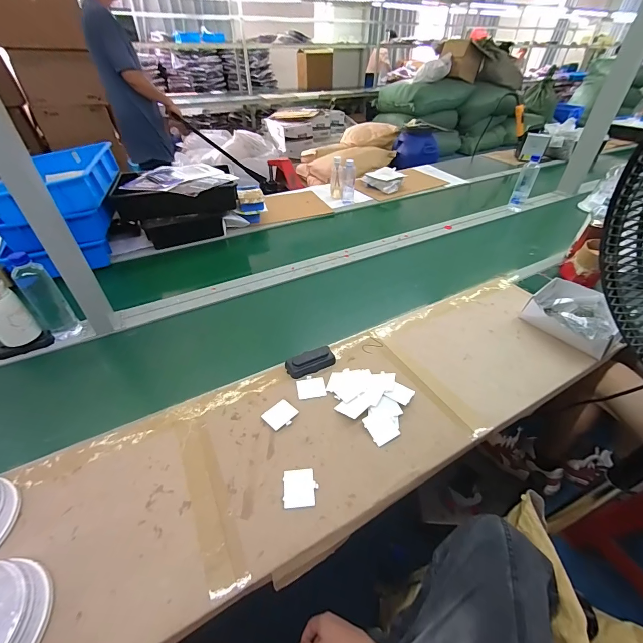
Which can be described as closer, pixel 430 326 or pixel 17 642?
pixel 17 642

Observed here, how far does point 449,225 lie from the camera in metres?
1.28

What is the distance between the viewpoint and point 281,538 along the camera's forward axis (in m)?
0.45

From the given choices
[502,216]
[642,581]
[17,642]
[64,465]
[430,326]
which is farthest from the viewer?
[502,216]

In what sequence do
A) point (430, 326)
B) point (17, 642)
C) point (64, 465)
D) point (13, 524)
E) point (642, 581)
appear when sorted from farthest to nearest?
point (642, 581) → point (430, 326) → point (64, 465) → point (13, 524) → point (17, 642)

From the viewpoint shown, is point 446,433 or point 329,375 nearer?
point 446,433

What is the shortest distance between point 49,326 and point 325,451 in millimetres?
719

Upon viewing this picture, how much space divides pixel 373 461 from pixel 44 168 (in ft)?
4.55

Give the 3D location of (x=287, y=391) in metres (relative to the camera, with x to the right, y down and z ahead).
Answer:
(-0.070, 0.144, 0.647)

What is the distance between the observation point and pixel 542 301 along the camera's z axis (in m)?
0.84

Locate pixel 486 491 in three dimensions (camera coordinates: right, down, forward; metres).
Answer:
(0.560, 0.576, 1.073)

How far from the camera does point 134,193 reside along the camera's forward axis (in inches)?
42.11

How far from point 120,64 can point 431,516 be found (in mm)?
2922

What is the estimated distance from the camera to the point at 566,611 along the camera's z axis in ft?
1.62

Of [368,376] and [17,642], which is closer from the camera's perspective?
[17,642]

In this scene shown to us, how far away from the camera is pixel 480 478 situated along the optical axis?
3.593 ft

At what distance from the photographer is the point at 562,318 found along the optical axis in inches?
30.85

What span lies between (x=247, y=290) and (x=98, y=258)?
49.2 centimetres

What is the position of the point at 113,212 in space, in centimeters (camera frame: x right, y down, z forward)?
(-70.5, -37.0, 107.3)

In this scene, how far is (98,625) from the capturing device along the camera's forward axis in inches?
15.17

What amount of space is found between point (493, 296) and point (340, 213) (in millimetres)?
782

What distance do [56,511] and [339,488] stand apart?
16.90 inches

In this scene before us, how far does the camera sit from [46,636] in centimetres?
37.6
